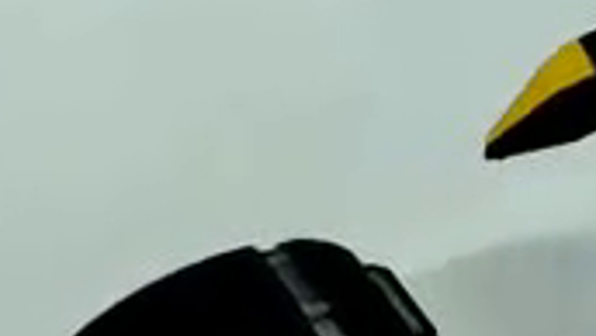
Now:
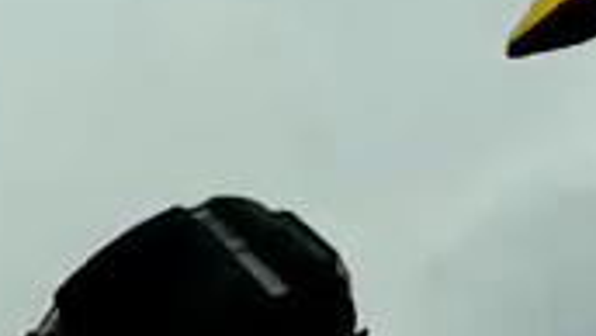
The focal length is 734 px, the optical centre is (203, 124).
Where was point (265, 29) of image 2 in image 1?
[367, 28]
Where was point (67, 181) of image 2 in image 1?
[125, 169]
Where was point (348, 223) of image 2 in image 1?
[432, 264]
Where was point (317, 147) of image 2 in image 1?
[408, 170]
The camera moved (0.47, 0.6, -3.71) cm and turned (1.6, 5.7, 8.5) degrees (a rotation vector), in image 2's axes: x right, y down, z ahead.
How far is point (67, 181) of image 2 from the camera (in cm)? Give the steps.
Same point in image 1: (125, 169)
Lens distortion: small
Corrected for the turn = (125, 169) rotated by (-1.6, -5.7, -8.5) degrees = (59, 207)
Disparity in y = 207 - 181 = 26 px
Pixels from centre = 207 - 124 = 83 px
Depth = (focal length * move down - pixels from centre * move ahead) / disparity = (734 * 0.6 - 83 * (-3.71)) / 26 = (440.4 - (-307.93)) / 26 = 748.33 / 26 = 28.8 cm
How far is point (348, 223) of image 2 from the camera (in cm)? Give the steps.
Same point in image 1: (432, 264)
Lens distortion: too large to triangulate
Depth ~ 29.4 cm
